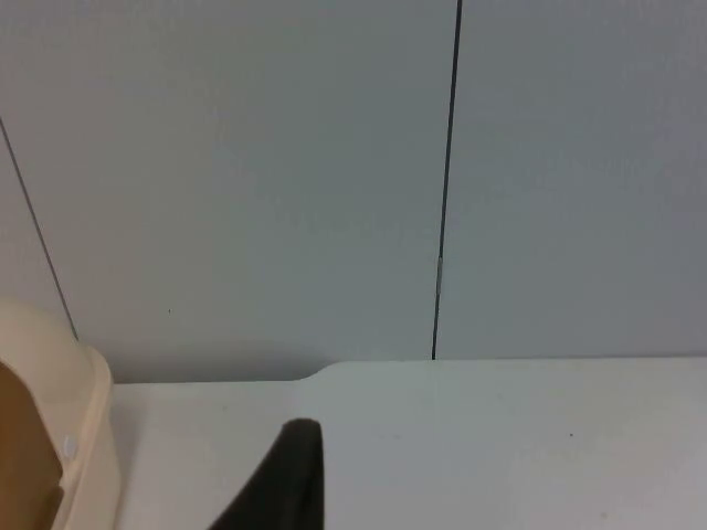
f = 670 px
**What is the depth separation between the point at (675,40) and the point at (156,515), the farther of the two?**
It's 0.079 m deeper.

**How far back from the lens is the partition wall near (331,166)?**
I'd say 0.585 m.

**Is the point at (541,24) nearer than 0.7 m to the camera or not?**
Yep.

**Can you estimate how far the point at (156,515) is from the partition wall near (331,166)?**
Around 0.343 m, point to point.

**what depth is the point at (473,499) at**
Roughly 0.598 m from the viewpoint.

